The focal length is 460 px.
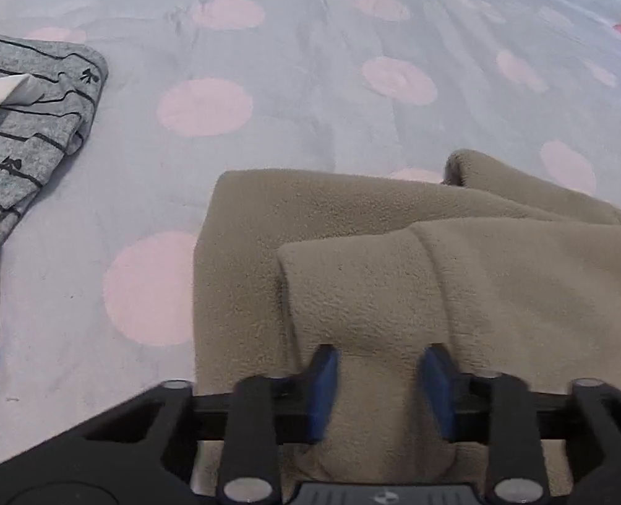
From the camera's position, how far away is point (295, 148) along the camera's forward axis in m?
0.327

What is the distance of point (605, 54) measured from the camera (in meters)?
0.580

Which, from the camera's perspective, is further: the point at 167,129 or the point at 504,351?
the point at 167,129

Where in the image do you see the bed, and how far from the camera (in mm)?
(320, 17), 443 mm

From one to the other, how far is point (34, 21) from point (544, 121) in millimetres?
545

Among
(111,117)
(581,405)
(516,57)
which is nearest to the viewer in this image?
(581,405)

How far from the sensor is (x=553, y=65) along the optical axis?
501 mm

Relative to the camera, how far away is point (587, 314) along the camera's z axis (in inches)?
7.73

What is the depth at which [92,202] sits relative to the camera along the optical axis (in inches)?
10.56

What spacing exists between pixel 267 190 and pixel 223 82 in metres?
0.165

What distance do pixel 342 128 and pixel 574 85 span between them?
0.350m

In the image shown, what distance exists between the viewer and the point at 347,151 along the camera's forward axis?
33.5 centimetres

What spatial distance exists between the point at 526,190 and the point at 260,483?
9.78 inches

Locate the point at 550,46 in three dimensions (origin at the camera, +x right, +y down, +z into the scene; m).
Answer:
(0.323, -0.291, 0.535)

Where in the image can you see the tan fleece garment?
[506,302]

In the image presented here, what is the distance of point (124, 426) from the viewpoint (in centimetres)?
8.5

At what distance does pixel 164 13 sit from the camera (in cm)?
40.3

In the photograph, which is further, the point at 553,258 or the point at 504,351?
the point at 553,258

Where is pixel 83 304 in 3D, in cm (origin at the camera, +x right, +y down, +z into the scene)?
(-12.7, 2.8, 23.3)
